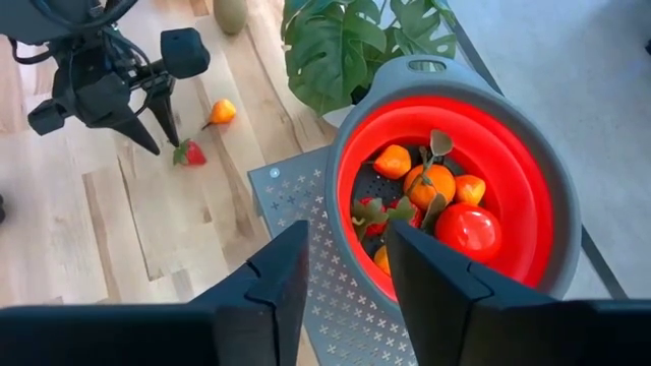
Question: In a re-render with exponential distance fog, which would show stronger contrast, the strawberry located at x=190, y=154 or the red apple located at x=470, y=229?
Answer: The red apple

Question: If the strawberry located at x=190, y=154 were removed, would the number of items to the right of the gripper, from the camera's view, go down?
Answer: No

Question: With a gradient filter shading the lower part of the frame, which of the red apple located at x=470, y=229 or the strawberry located at x=190, y=154 receives heavier shading?
Answer: The red apple

Question: Suppose the small orange fruit located at x=221, y=110 and the red apple located at x=470, y=229 trade spots. Would the small orange fruit located at x=221, y=110 then be the one farther right in the image?
Answer: Yes

Question: If someone behind the camera can't find the red apple located at x=470, y=229, should I say check to the right or left of the strawberry located at x=190, y=154?
Answer: Right

Question: If someone denied that the red apple located at x=470, y=229 is nearer the camera than the strawberry located at x=190, y=154, would they be right or wrong?
Answer: Wrong

